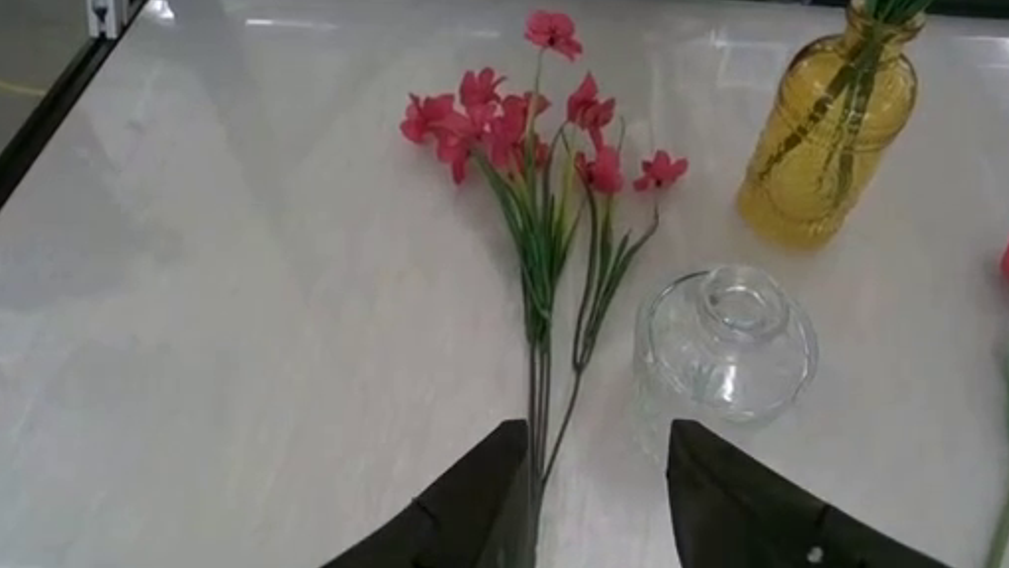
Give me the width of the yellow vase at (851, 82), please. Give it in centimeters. About 5.8 centimeters.
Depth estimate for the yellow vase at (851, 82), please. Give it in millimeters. About 290 millimeters.
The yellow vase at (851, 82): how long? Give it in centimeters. About 11.8 centimeters.
